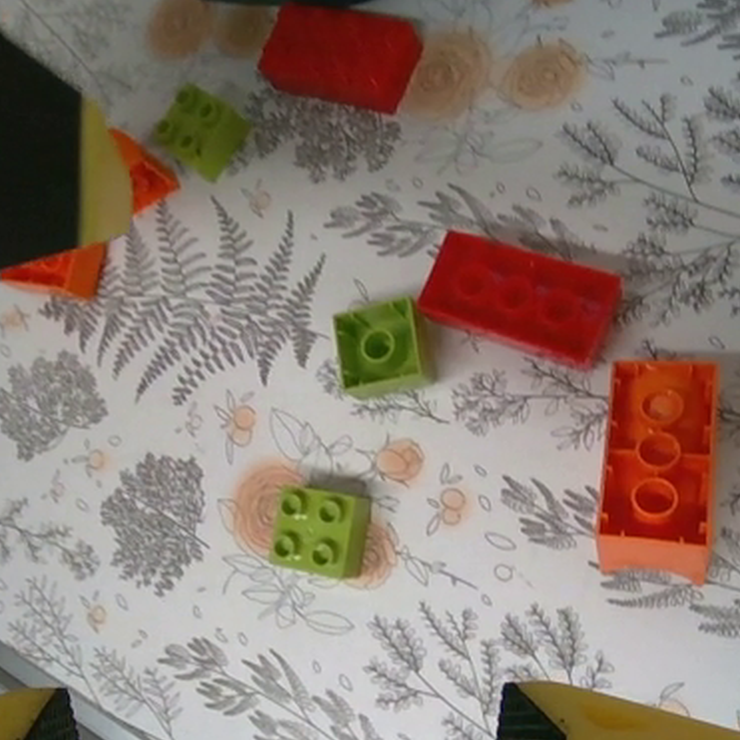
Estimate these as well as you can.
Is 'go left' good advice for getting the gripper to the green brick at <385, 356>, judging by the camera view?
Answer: no
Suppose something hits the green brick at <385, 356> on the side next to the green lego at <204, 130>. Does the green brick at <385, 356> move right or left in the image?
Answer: right
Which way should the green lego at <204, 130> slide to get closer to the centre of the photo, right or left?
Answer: right
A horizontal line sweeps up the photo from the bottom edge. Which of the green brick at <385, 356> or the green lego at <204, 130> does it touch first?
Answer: the green brick
